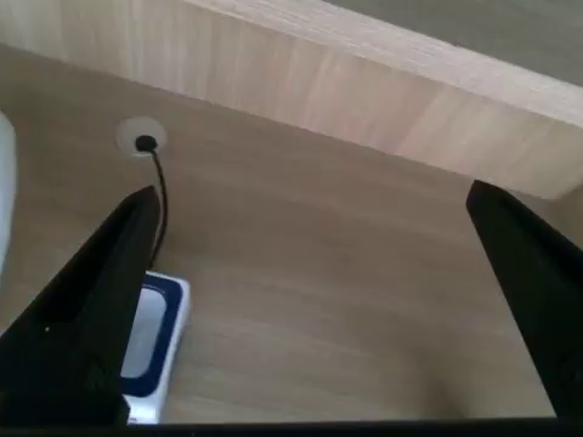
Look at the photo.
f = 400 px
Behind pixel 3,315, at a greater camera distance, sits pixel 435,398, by 5.9 centimeters.
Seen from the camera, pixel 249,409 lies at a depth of 32.6 centimeters.
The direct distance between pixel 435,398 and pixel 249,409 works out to 17.8 centimeters.
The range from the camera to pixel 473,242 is 47.4 centimeters.
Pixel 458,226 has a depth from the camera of 47.9 centimeters.
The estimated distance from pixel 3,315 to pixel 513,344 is 49.2 centimeters.
